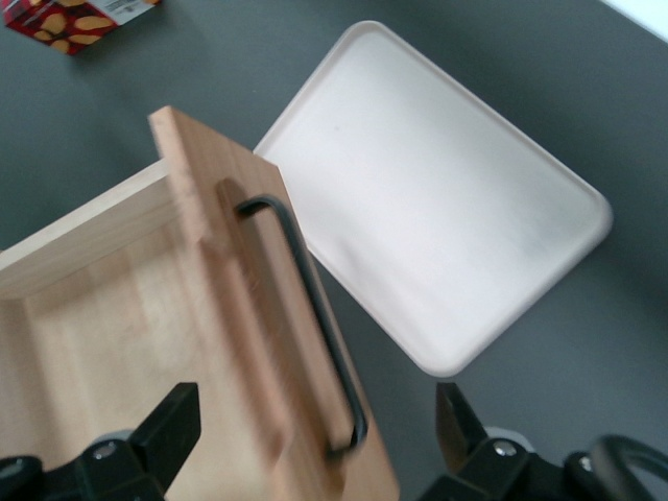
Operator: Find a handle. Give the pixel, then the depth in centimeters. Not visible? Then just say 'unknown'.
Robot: <320, 314>, 21.7 cm
